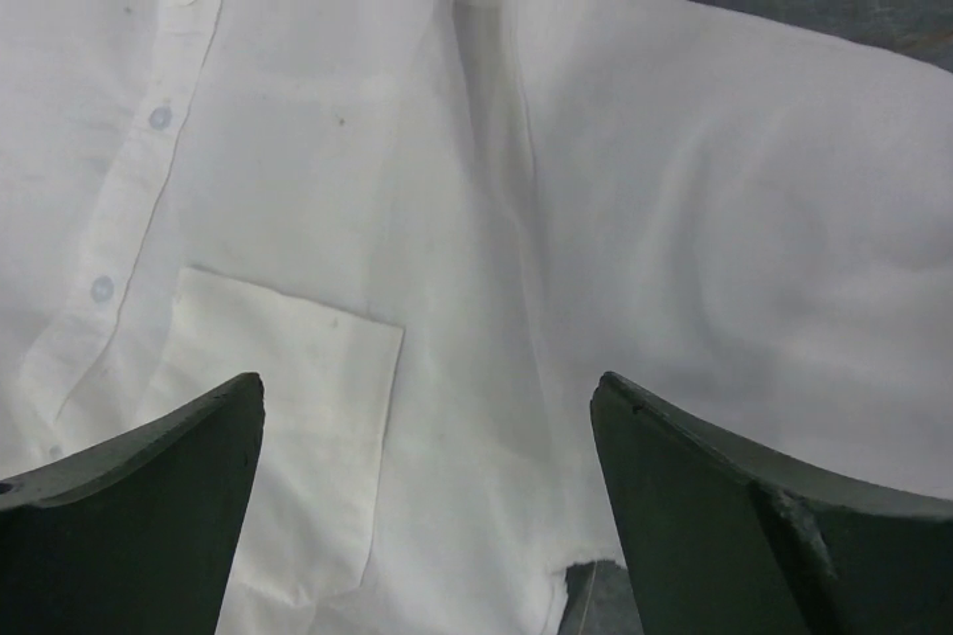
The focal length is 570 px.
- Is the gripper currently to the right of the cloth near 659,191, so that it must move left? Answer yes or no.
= No
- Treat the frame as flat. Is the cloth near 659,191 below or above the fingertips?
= Above
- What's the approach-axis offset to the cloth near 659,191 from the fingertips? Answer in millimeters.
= 72
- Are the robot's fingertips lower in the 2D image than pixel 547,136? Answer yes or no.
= Yes
